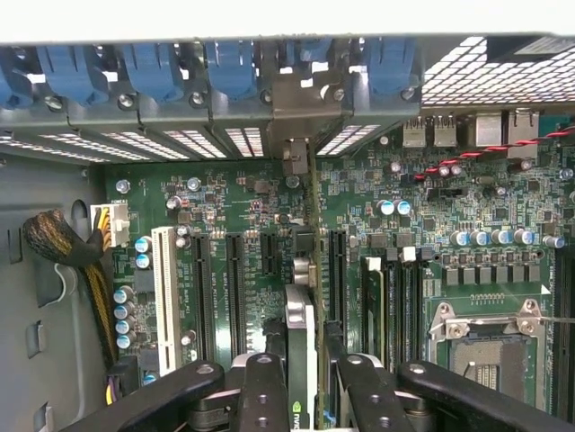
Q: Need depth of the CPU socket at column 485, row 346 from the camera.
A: approximately 22.1 cm
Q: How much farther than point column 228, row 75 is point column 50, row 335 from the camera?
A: approximately 7.5 cm
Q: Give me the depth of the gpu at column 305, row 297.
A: approximately 15.3 cm
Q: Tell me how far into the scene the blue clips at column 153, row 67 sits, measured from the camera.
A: approximately 8.6 cm
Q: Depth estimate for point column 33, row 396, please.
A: approximately 15.2 cm
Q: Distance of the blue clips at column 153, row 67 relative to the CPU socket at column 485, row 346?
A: approximately 23.9 cm
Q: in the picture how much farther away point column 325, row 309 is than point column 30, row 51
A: approximately 12.4 cm
